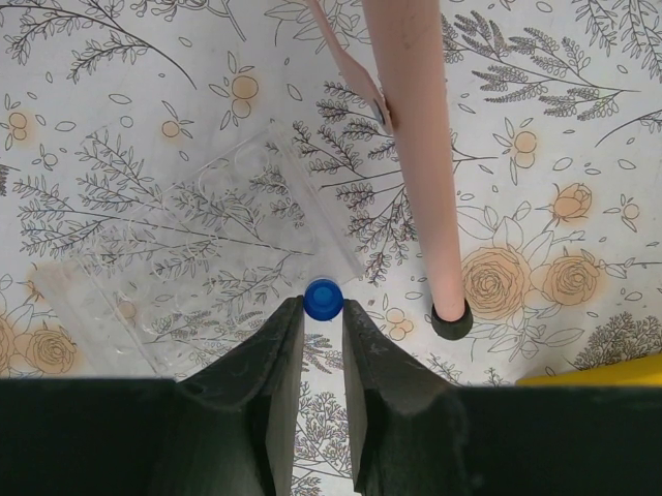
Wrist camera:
Pixel 593,369 farther than pixel 262,332 by?
(A) 6.9 centimeters
(B) 2.2 centimeters
(C) 12.0 centimeters
(D) 3.9 centimeters
C

What distance separates pixel 594,29 from the camera?
(A) 20.6 centimeters
(B) 43.5 centimeters
(C) 9.7 centimeters
(D) 92.1 centimeters
A

what is distance between pixel 262,332 and pixel 77,97
(A) 18.0 centimeters
(B) 8.3 centimeters
(C) 39.2 centimeters
(D) 3.8 centimeters
A

